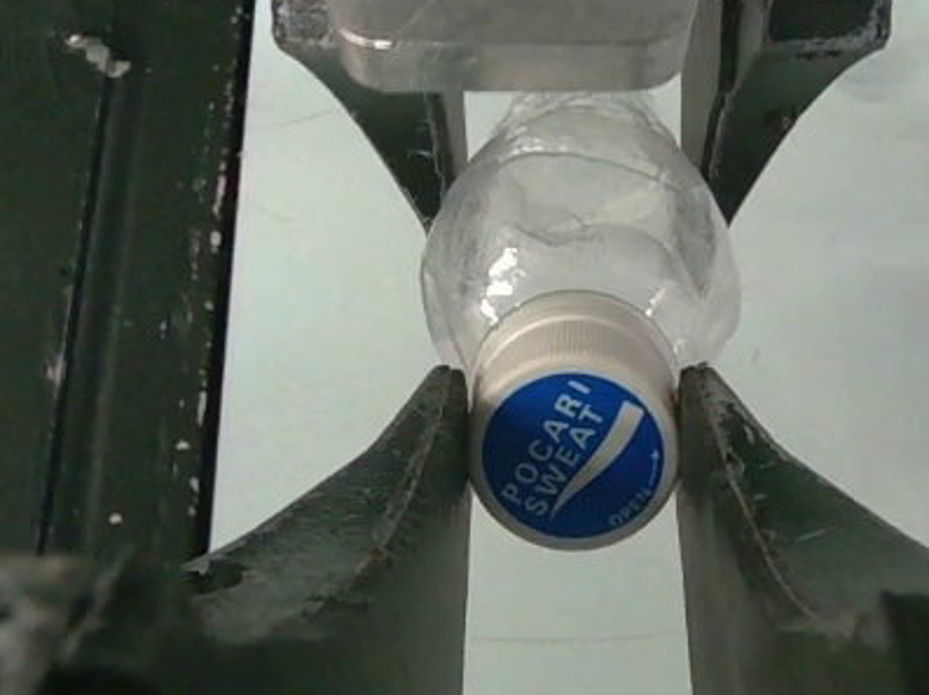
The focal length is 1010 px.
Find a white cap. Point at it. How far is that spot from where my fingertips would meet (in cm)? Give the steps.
Where the fingertips would meet: at (576, 390), depth ≈ 14.9 cm
White cap: at (576, 361), depth ≈ 12.9 cm
Forward = object depth - fingertip depth = 12.9 - 14.9 = -2.0 cm
Right of the fingertips ≈ 0.0 cm
Down from the fingertips ≈ -0.6 cm
Distance = sqrt(forward^2 + right^2 + down^2) = sqrt((-2.0)^2 + 0.0^2 + (-0.6)^2) = 2.1 cm
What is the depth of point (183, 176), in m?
0.47
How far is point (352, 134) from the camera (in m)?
0.49
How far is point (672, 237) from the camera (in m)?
0.16
